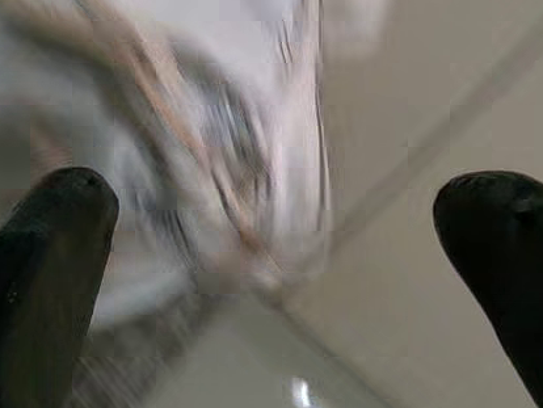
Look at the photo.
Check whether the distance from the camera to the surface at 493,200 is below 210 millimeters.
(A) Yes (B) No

A

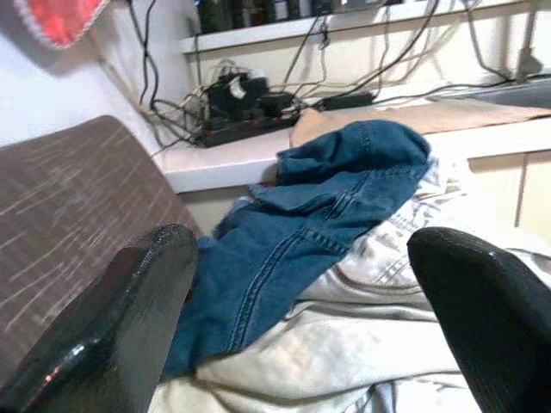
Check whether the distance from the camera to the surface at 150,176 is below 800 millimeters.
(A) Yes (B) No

A

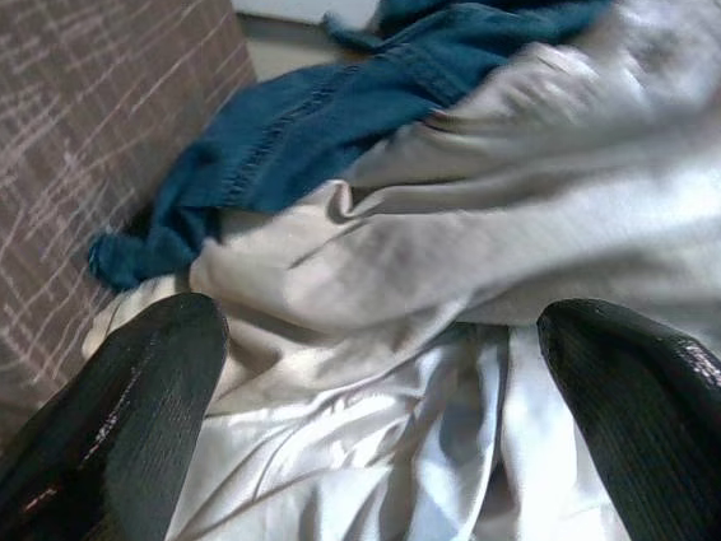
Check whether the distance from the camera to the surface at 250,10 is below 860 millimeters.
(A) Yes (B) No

A

